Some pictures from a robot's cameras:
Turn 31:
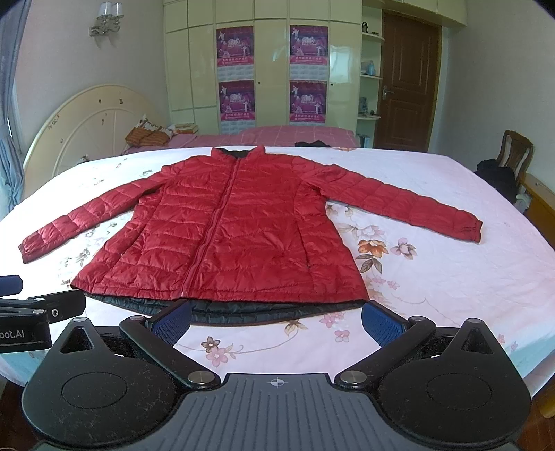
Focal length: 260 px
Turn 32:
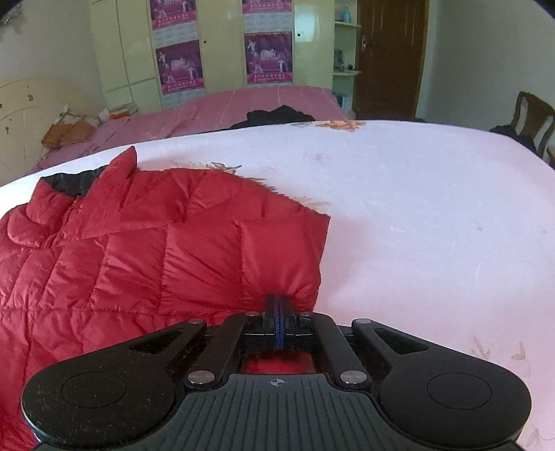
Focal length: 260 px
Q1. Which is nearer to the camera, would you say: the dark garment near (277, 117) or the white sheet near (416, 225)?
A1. white sheet

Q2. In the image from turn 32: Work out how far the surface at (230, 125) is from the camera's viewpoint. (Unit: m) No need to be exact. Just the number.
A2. 1.0

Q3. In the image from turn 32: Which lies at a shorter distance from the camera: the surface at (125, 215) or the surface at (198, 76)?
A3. surface at (125, 215)

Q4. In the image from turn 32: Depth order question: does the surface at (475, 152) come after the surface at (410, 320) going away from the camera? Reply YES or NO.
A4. YES

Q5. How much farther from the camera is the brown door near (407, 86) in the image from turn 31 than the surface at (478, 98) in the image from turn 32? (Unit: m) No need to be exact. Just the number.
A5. 0.9

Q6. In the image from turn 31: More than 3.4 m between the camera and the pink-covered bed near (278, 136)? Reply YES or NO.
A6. NO

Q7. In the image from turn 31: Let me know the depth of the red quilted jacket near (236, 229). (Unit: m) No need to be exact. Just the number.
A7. 0.5

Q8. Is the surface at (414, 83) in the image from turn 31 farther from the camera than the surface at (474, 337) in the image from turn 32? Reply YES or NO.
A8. YES

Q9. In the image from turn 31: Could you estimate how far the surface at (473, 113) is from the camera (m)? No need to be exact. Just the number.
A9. 1.9

